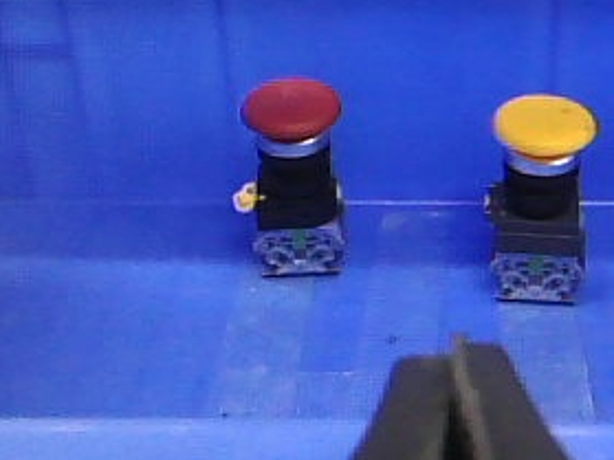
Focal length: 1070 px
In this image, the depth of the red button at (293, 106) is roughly 40.5 centimetres.
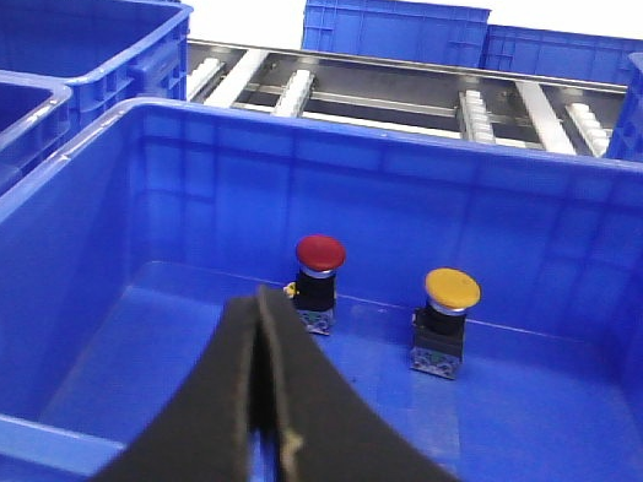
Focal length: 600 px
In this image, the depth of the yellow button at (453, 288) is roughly 41.9 centimetres.
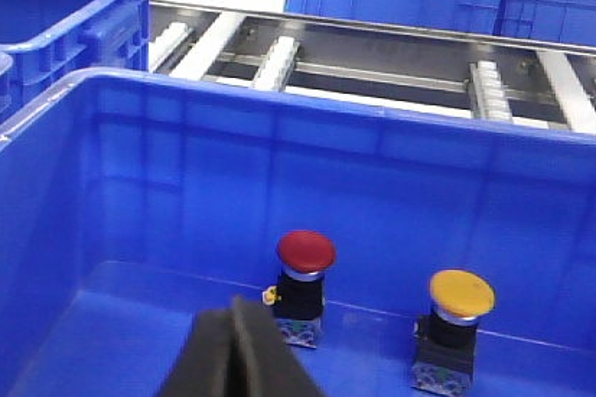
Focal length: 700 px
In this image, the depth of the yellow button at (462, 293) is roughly 41.8 centimetres.
